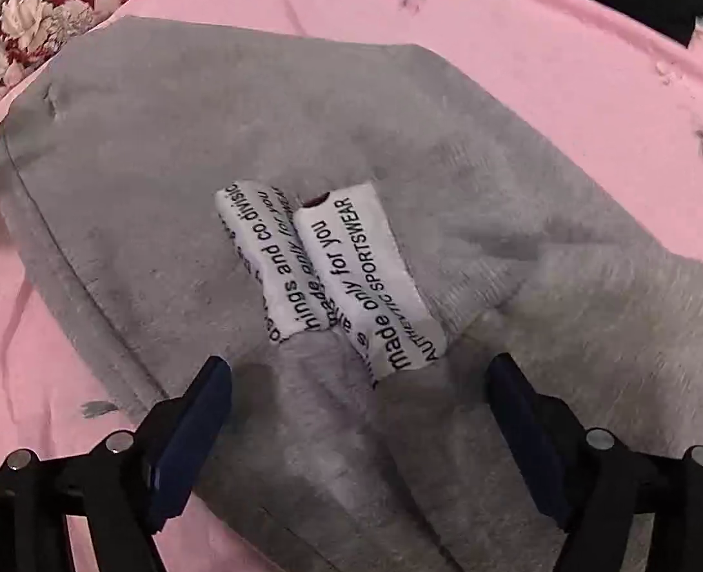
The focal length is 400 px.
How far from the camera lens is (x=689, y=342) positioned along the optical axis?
11.0cm

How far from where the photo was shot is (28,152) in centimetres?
17.5

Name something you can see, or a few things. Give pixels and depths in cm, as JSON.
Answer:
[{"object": "pants", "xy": [270, 172], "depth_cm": 15.7}]

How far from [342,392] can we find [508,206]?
0.098 metres

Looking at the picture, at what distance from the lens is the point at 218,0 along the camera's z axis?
29.1cm

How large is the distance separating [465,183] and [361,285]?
0.070m

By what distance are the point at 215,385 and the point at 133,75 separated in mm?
203

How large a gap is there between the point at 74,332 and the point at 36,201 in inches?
3.32

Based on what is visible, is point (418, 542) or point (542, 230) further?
point (542, 230)

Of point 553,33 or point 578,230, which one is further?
point 553,33

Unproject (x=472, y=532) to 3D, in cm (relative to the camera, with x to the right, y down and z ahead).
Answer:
(3.5, 7.4, 9.8)

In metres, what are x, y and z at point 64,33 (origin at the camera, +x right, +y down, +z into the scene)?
(-0.311, -0.259, 0.273)

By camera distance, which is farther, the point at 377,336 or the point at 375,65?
the point at 375,65

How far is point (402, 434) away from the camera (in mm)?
112

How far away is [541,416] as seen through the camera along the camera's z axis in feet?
0.266

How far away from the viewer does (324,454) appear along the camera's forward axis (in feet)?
0.368

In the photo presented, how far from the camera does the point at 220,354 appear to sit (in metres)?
0.126

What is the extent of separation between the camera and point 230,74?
0.184 metres
